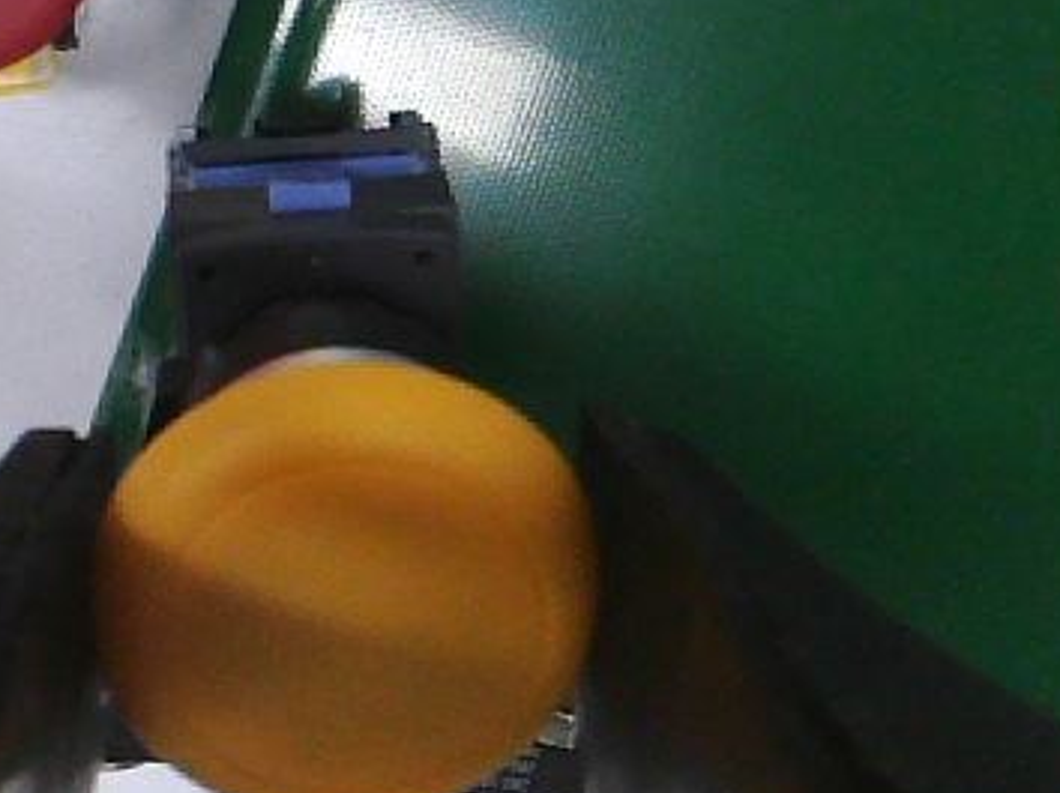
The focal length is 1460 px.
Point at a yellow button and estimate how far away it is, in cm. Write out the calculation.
Location: (345, 555)
Opposite edges: (97, 588), (594, 588)
Span in the image = 594 − 97 = 497 px
Real span ≈ 3.9 cm
Distance = focal length × real span / span in the image = 1460 × 3.9 / 497 = 11.5 cm
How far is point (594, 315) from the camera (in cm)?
20.5
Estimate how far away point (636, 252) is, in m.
0.204
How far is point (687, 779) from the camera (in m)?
0.098
